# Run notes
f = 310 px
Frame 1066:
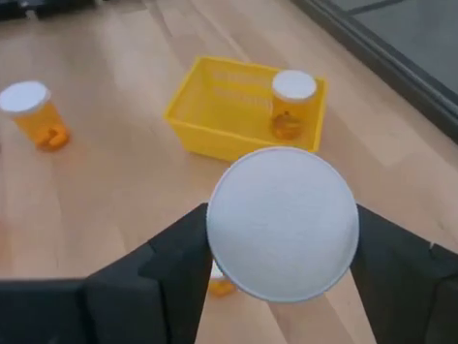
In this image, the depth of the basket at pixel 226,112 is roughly 39.2 centimetres.
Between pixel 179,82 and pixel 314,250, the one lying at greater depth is pixel 179,82.
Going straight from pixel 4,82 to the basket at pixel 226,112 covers 30.7 centimetres.
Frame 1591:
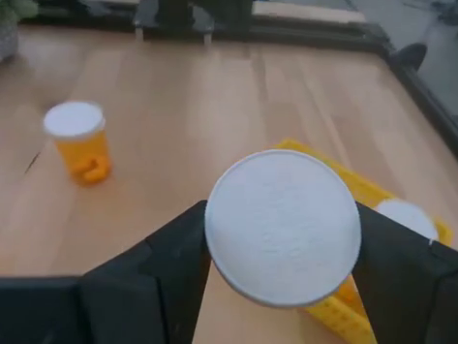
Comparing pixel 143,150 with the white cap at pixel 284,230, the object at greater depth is pixel 143,150.
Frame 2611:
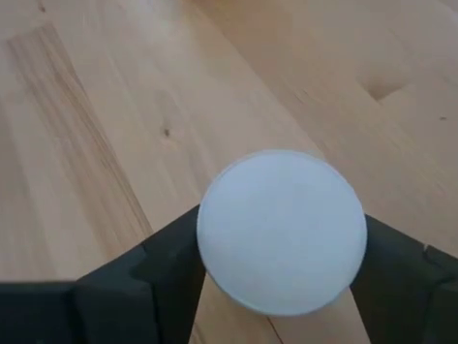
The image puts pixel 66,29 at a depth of 22.2 centimetres.
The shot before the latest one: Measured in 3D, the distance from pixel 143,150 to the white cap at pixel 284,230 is 27.9 centimetres.
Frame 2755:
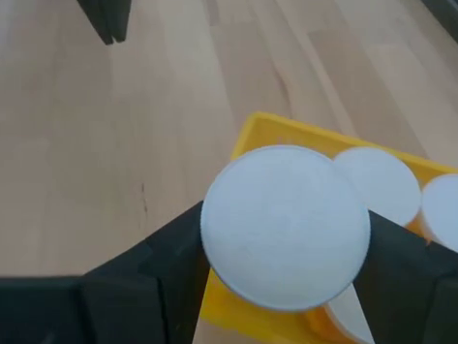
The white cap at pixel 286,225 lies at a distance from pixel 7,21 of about 36.3 centimetres.
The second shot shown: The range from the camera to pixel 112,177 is 31.0 centimetres.
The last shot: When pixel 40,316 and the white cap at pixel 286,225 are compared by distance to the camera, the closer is pixel 40,316.
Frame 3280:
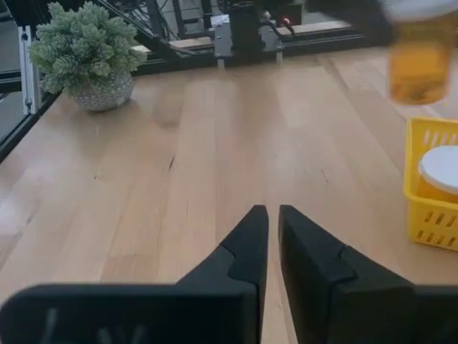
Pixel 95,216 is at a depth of 31.5 centimetres.
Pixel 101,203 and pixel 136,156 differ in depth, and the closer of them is pixel 101,203.
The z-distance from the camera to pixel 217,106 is 46.1 centimetres.
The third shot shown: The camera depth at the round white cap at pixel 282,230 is 7.9 centimetres.
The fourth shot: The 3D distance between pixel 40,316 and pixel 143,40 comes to 30.5 centimetres.
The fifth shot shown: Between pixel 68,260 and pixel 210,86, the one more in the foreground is pixel 68,260.
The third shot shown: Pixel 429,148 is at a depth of 15.9 centimetres.
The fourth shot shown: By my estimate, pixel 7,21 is 31.2 centimetres from the camera.
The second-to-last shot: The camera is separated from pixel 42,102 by 25.9 centimetres.
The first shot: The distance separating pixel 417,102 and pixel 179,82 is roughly 31.6 centimetres.
